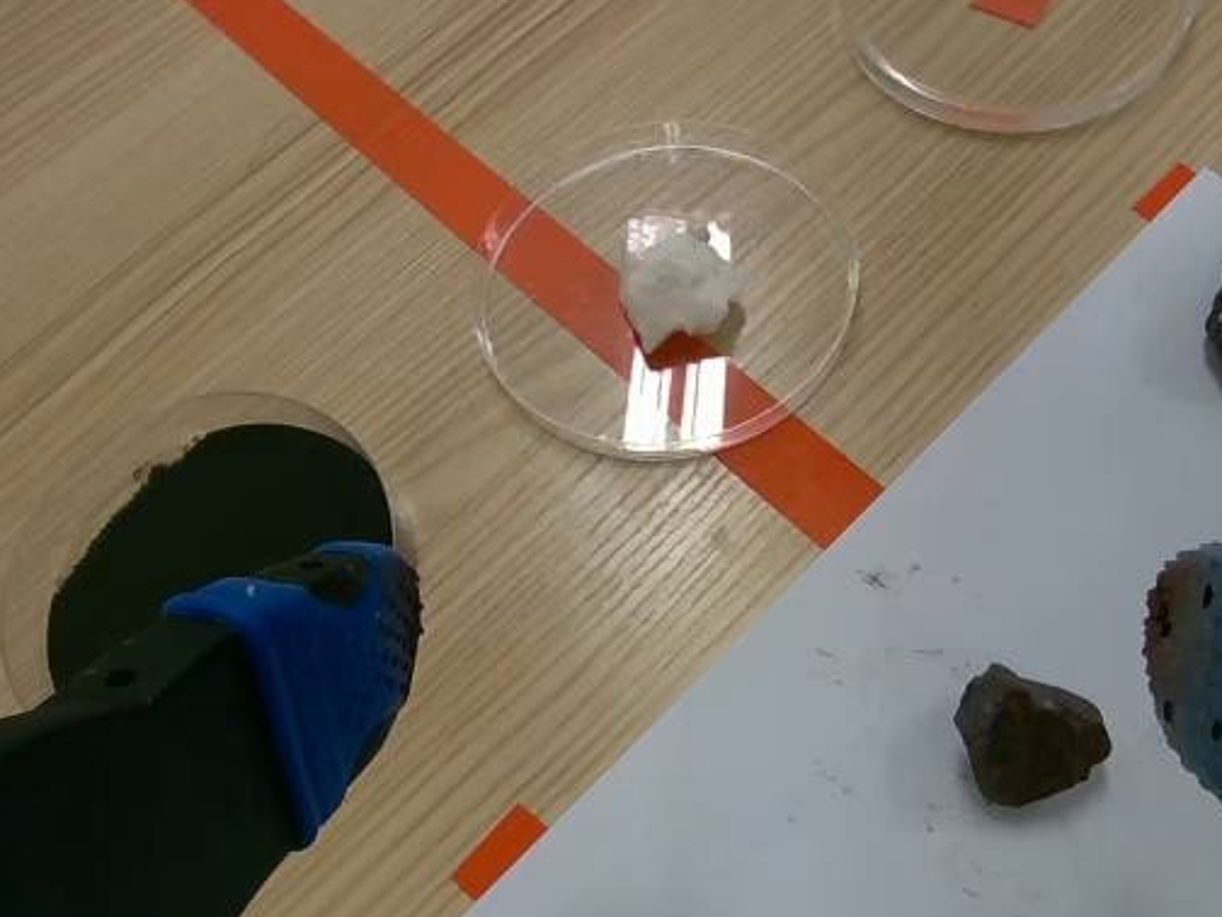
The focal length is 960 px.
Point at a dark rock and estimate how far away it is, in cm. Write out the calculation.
Pixel: (1034, 738)
Edge pixels: (969, 748), (1092, 705)
Apparent size = √((1092 − 969)² + (748 − 705)²) = 130 px
Actual size ≈ 2.3 cm
Depth = focal length × actual size / apparent size = 960 × 2.3 / 130 = 17.0 cm
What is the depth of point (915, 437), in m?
0.211
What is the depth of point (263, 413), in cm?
22.7
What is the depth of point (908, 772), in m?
0.186
